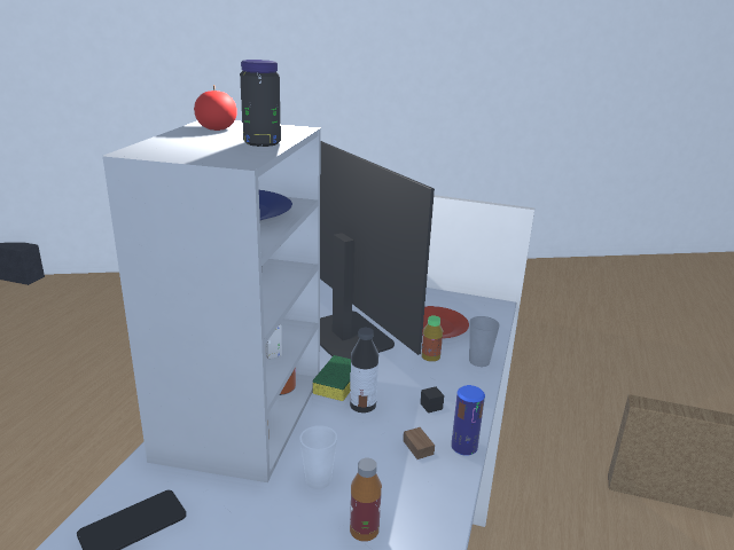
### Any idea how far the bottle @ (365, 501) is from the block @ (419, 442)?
24.8 cm

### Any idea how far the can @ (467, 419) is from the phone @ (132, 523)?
60.2 cm

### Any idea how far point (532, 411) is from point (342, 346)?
160.0 cm

